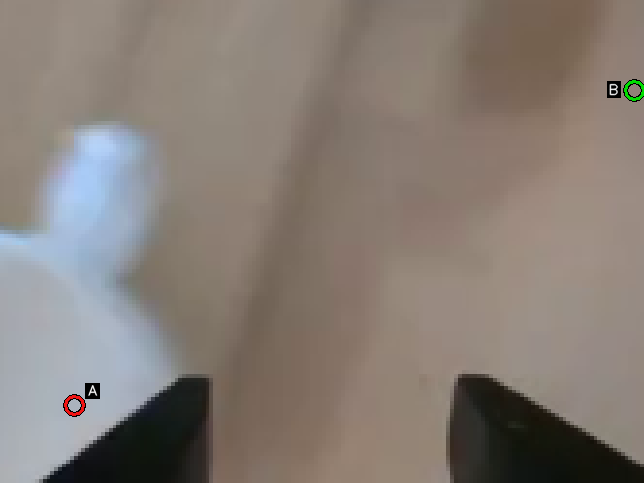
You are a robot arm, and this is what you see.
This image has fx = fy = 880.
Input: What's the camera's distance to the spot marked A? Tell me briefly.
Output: 0.181 m.
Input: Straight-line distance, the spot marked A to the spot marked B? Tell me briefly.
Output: Straight line: 0.235 m.
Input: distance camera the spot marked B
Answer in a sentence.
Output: I'd say 0.326 m.
